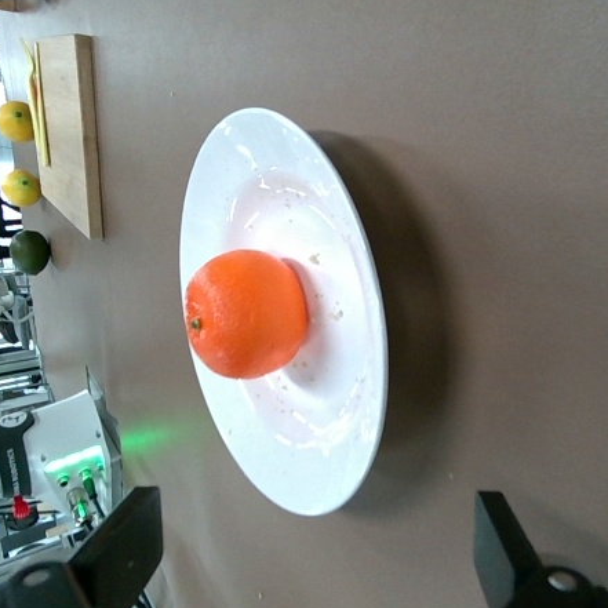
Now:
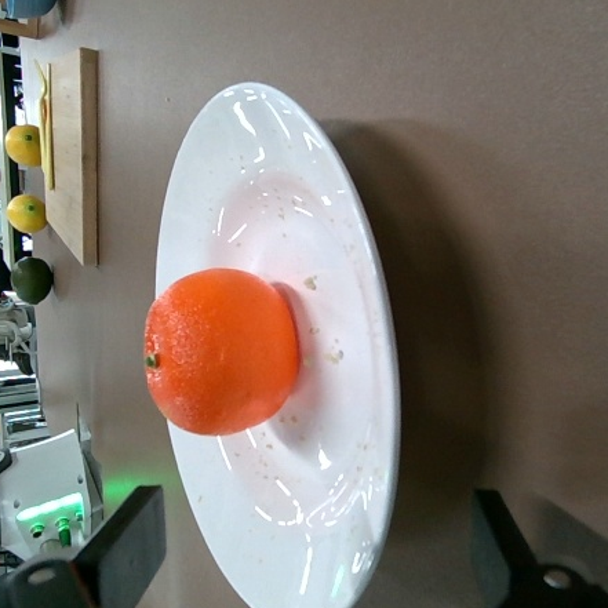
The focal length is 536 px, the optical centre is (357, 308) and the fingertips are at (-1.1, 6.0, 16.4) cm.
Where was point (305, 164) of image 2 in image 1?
[307, 171]
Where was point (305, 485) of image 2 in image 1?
[315, 415]
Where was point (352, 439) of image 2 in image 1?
[351, 376]
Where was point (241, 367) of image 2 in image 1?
[267, 326]
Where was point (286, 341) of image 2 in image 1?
[297, 304]
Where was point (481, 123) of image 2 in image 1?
[439, 147]
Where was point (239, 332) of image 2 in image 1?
[263, 300]
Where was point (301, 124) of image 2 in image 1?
[305, 146]
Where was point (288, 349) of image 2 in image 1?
[299, 310]
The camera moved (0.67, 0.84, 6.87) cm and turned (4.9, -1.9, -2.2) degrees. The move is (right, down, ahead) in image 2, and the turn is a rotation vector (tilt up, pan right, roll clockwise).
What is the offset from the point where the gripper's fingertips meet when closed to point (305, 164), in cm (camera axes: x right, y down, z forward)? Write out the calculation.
Same point in image 1: (307, 171)
Lens distortion: small
Without the rotation = (307, 171) rotated by (-4.9, 1.9, 2.2) degrees = (330, 218)
Shift in y = 218 - 164 = 54 px
Pixels from centre = 218 - 308 = -90 px
Depth = (focal length · move down - pixels from centre · move ahead) / shift = (536 · 0.84 - (-90) · 6.87) / 54 = (450.24 - (-618.3)) / 54 = 1068.54 / 54 = 19.8 cm
Right of the camera = (x - centre x) · depth / focal length = (305 - 357) · 19.8 / 536 = -1.9 cm
Down from the camera = (y - centre y) · depth / focal length = (164 - 308) · 19.8 / 536 = -5.3 cm
From the fingertips = (right, down, depth) - fingertips = (-1.9, -5.3, 19.8) - (-1.1, 6.0, 16.4) = (-0.8, -11.3, 3.4) cm
Between the fingers? no
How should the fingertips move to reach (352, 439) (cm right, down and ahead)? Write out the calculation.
Same point in image 1: (351, 376)
Lens distortion: small
Without the rotation = (351, 376) rotated by (-4.9, 1.9, 2.2) degrees = (365, 423)
Shift in y = 423 - 439 = -16 px
Pixels from centre = 423 - 308 = 115 px
Depth = (focal length · move down - pixels from centre · move ahead) / shift = (536 · 0.84 - 115 · 6.87) / (-16) = (450.24 - 790.05) / (-16) = -339.81 / (-16) = 21.2 cm
Right of the camera = (x - centre x) · depth / focal length = (352 - 357) · 21.2 / 536 = -0.2 cm
Down from the camera = (y - centre y) · depth / focal length = (439 - 308) · 21.2 / 536 = 5.2 cm
From the fingertips = (right, down, depth) - fingertips = (-0.2, 5.2, 21.2) - (-1.1, 6.0, 16.4) = (0.9, -0.8, 4.8) cm
Between the fingers? no
